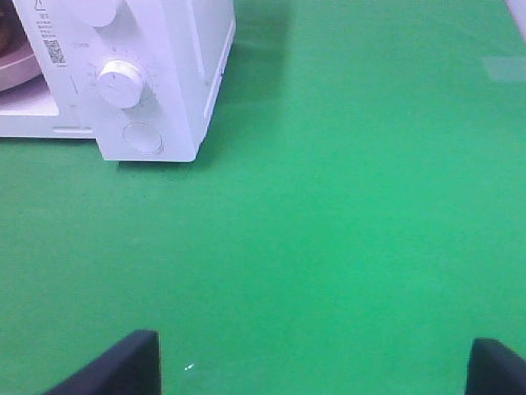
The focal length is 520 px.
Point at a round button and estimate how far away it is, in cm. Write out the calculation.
Pixel: (140, 136)
Edge pixels: (130, 124), (157, 152)
Apparent size = √((157 − 130)² + (152 − 124)²) = 39 px
Actual size ≈ 3.6 cm
Depth = focal length × actual size ÷ apparent size = 520 × 3.6 ÷ 39 = 48.0 cm
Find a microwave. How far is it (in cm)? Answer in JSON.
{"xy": [123, 74], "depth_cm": 44.3}
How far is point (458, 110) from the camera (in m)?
0.60
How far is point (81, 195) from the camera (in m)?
0.51
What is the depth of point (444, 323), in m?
0.41
